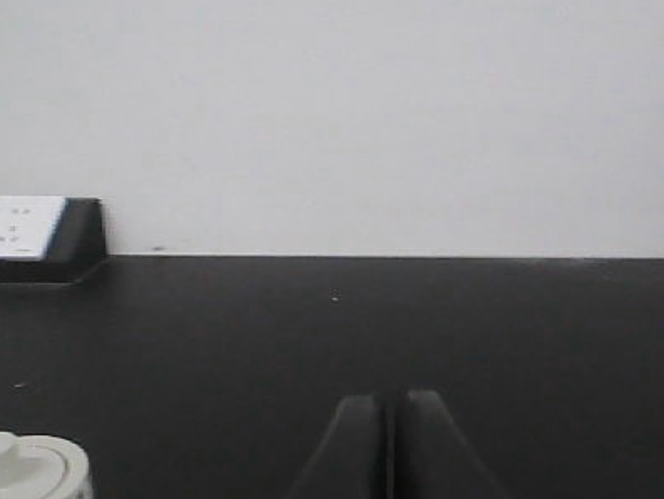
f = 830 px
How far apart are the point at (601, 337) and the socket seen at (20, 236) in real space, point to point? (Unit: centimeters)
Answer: 60.4 cm.
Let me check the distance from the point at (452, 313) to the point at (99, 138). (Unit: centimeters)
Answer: 44.1 cm.
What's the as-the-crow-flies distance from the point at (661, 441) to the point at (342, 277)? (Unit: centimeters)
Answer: 39.3 cm.
